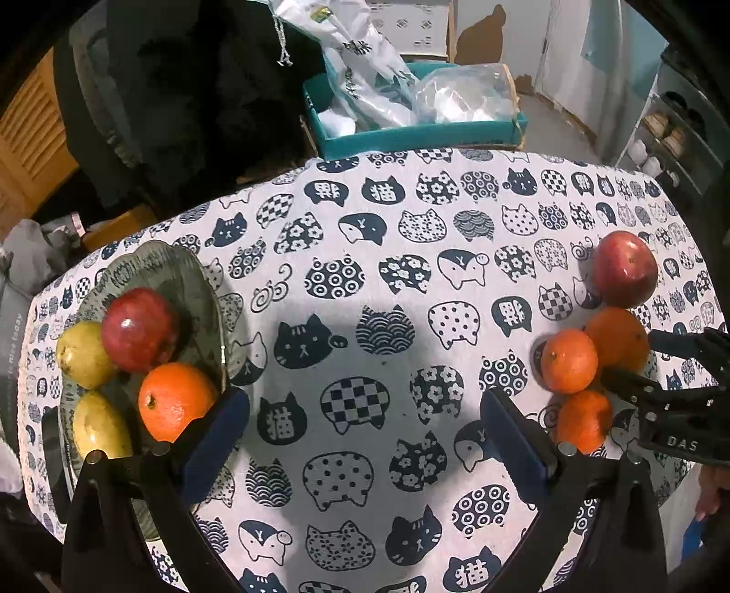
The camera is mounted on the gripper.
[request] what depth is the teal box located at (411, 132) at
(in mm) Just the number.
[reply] 326
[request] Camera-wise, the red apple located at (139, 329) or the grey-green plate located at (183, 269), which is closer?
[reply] red apple
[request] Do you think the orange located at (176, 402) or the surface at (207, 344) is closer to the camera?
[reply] orange located at (176, 402)
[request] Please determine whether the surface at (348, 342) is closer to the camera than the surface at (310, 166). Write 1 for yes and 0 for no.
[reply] 1
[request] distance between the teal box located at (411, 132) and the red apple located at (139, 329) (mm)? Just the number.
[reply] 382
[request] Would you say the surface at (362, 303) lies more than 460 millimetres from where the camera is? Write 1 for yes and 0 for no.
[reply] 0
